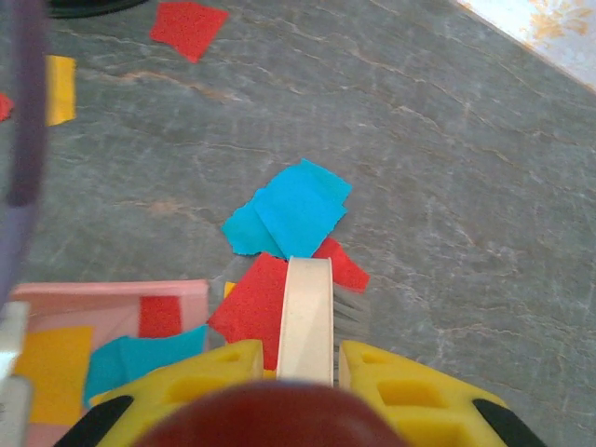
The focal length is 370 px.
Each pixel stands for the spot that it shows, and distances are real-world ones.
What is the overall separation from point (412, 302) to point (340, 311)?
5.1 cm

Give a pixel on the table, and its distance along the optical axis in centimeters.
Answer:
(466, 186), 29.0 centimeters

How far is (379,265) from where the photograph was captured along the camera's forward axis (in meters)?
0.26

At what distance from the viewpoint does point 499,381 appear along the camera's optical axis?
23.9 cm

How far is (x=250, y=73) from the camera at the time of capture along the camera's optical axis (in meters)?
0.30

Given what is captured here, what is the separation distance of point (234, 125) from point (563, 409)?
30.2cm

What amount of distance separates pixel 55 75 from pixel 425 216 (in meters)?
0.30

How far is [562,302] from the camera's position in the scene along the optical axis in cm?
26.7

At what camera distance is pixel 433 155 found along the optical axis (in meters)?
0.30

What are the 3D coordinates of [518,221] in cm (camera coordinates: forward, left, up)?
(28.6, -17.1, -0.1)

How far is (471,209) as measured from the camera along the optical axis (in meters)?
0.28

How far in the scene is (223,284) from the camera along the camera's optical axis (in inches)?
9.24

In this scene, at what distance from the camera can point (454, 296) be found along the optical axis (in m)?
0.26

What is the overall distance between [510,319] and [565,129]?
193 millimetres

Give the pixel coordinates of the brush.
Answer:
[307, 308]

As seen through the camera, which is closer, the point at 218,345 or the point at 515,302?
the point at 218,345

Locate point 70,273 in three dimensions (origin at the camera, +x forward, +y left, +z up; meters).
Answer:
(0.223, 0.143, -0.033)

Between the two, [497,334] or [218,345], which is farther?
[497,334]
